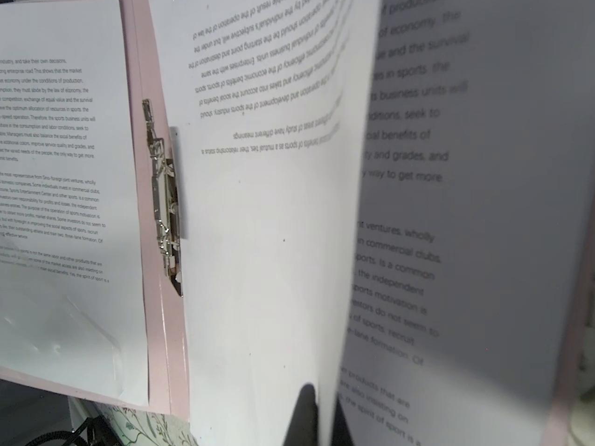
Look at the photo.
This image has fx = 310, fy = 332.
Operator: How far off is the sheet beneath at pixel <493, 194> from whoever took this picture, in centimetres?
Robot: 9.0 centimetres from the camera.
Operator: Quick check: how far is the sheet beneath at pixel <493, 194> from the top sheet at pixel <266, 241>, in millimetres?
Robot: They're about 104 millimetres apart.
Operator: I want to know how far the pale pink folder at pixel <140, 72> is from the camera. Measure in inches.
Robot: Approximately 8.9 inches.
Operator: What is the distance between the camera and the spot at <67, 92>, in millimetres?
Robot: 249 millimetres.
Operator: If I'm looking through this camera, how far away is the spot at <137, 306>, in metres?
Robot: The camera is 0.267 metres from the spot at <137, 306>.
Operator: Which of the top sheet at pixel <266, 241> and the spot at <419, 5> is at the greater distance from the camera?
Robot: The top sheet at pixel <266, 241> is more distant.
